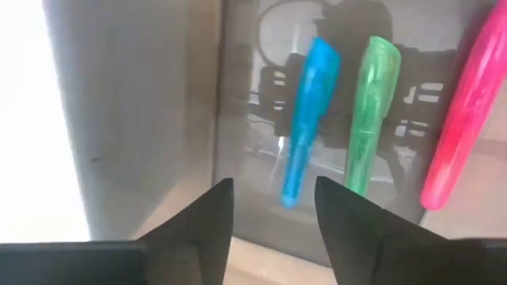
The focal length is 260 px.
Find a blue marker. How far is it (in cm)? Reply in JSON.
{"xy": [308, 119], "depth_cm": 12.3}
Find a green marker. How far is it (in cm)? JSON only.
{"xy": [371, 112], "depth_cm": 11.4}
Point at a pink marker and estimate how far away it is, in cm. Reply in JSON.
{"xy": [463, 119], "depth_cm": 10.3}
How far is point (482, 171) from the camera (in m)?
0.117
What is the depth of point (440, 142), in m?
0.112
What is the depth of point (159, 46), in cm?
10.3
